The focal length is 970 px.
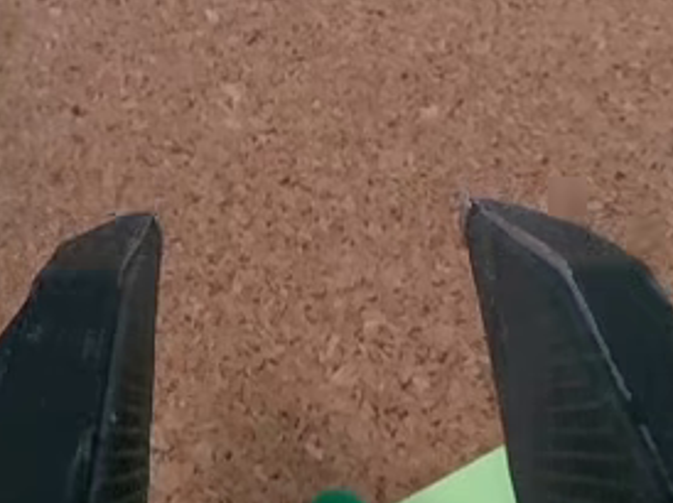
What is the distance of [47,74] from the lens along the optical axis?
18.4 cm

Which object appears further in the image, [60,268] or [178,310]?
[178,310]

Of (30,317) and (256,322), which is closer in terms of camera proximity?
(30,317)

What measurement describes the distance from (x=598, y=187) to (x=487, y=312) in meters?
0.064

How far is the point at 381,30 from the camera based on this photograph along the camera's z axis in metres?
0.182

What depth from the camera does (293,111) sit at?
0.170 metres

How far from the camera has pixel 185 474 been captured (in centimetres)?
12.8

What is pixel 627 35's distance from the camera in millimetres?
175

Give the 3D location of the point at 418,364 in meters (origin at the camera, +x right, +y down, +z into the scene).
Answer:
(0.011, 0.015, 0.136)

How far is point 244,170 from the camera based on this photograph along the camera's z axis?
0.162 metres

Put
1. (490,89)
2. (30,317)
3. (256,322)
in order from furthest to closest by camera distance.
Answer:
1. (490,89)
2. (256,322)
3. (30,317)

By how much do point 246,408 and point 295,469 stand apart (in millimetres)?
11

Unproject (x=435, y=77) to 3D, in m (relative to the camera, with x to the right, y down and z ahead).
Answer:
(0.017, -0.031, 0.172)

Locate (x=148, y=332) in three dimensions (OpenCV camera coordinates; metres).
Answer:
(-0.017, 0.007, 0.086)

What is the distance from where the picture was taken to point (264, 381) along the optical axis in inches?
5.36

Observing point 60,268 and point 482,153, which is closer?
point 60,268

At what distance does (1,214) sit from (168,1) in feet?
0.203

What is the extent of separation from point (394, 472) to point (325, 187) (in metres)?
0.050

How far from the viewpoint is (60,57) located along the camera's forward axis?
0.613 feet

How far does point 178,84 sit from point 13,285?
51mm

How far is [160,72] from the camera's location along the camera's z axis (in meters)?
0.181

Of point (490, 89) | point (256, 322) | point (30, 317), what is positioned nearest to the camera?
point (30, 317)
